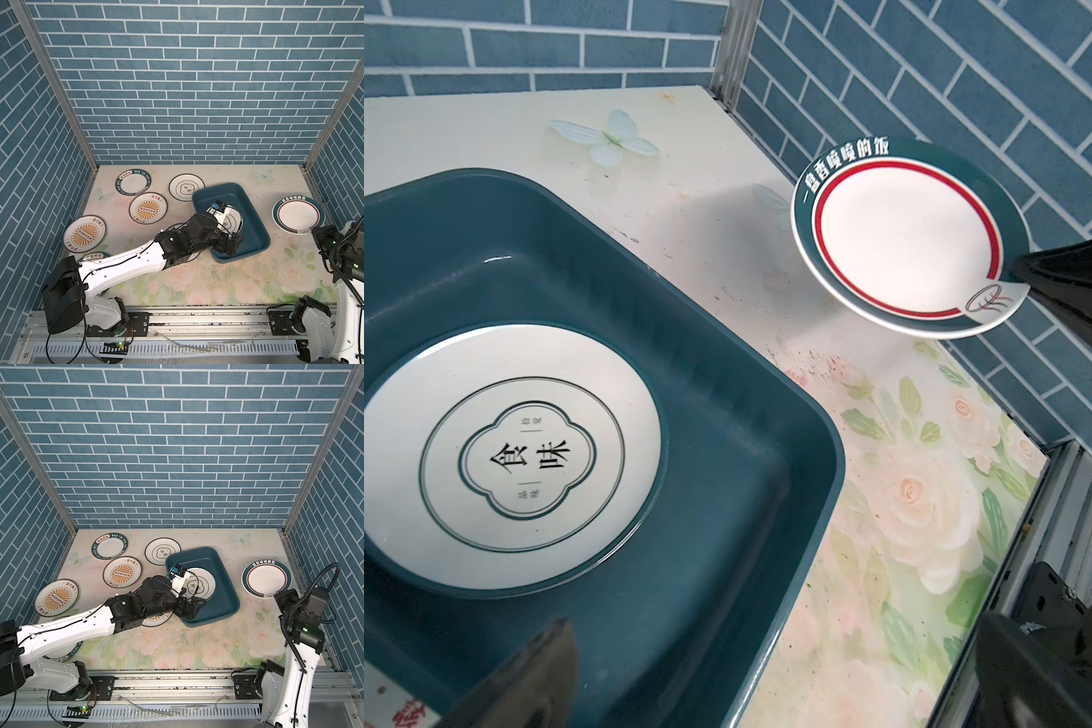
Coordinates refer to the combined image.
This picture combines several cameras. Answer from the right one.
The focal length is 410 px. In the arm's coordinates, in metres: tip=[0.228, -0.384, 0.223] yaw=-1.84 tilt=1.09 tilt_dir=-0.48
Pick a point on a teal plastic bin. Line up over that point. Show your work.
Teal plastic bin: at (725, 441)
Where the gripper would land: (640, 670)
Offset right in the picture ≈ 0.041 m
Offset up in the picture ≈ 0.155 m
Picture right, in the arm's axes = (cos(yaw), sin(yaw)) = (cos(-1.84), sin(-1.84)) = (-0.266, -0.964)
Picture up, in the arm's axes = (-sin(yaw), cos(yaw)) = (0.964, -0.266)
Move = offset right × picture right + offset up × picture up = 0.041 × (-0.266, -0.964) + 0.155 × (0.964, -0.266) = (0.139, -0.081) m
New position = tip + move = (0.228, -0.384) + (0.139, -0.081) = (0.367, -0.465) m
Distance to move = √(0.139² + (-0.081)²) = 0.161 m
Lined up to begin with (within 0.02 m)? 0.161 ≥ 0.02, so no
